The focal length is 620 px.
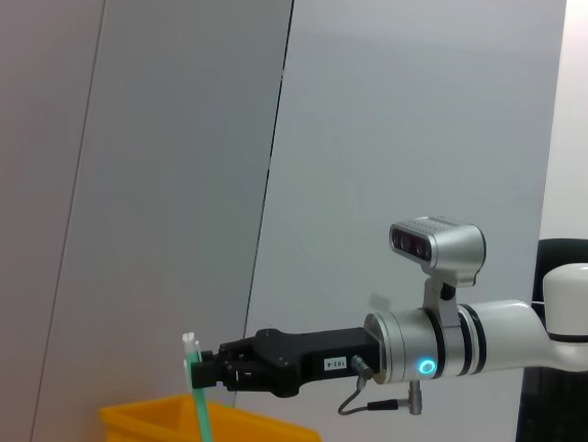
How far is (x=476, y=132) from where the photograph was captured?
89.7 centimetres

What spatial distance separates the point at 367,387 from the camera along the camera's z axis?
0.90 metres

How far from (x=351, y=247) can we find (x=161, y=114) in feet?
1.18

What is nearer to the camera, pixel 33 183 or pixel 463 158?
pixel 33 183

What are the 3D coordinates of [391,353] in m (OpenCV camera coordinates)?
(0.075, 0.101, 0.481)

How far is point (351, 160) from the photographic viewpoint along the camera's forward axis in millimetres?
937

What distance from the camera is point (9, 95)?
0.51 meters

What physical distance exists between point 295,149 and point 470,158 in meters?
0.26

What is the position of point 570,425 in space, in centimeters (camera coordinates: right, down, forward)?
(77.7, 57.5, 178.5)

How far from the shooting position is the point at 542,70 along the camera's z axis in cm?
88.5

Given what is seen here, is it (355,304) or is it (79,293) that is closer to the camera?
(79,293)

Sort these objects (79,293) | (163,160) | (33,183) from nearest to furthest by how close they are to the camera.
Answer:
(33,183) < (79,293) < (163,160)

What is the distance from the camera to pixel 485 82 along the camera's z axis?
0.90m

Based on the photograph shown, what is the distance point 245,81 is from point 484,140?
346 mm

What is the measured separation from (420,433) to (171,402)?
36.1cm

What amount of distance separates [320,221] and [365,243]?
7.5 cm

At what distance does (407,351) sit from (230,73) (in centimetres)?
48.9

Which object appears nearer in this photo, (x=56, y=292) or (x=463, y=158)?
(x=56, y=292)

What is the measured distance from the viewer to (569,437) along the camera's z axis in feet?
5.82

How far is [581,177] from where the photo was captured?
2.30m

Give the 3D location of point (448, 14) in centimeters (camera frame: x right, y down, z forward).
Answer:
(22.4, -29.8, 92.0)

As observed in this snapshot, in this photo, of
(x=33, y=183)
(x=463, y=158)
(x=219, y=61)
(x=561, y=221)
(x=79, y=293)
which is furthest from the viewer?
(x=561, y=221)

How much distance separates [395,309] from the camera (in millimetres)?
901
